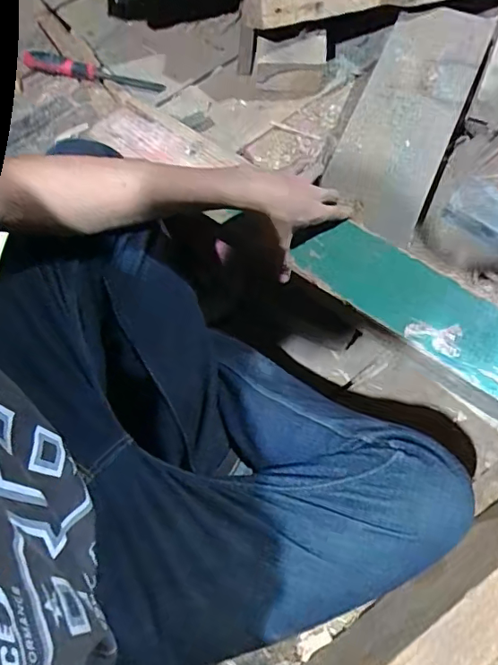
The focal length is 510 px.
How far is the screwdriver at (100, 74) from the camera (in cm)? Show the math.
Opposite edges: (22, 57), (164, 86)
True span parallel to the image plane: about 24.7 cm
Apparent span = sqrt((164 - 22)^2 + (86 - 57)^2) = 145 px
Depth = focal length * true span / apparent span = 510 * 24.7 / 145 = 86.9 cm
